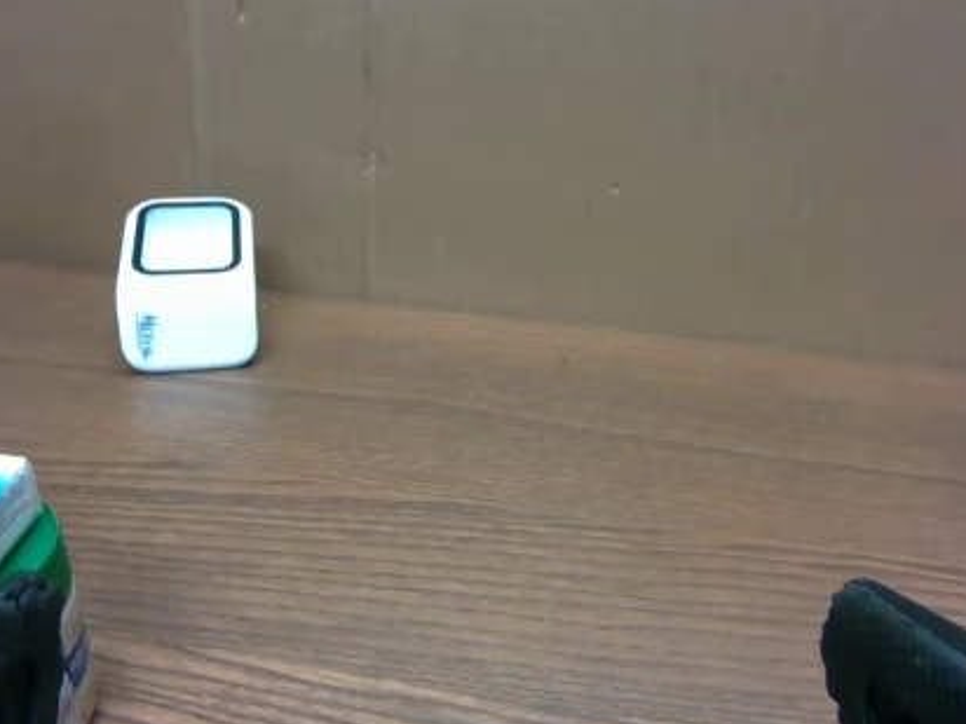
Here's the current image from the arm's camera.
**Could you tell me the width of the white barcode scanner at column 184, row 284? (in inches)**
3.4 inches

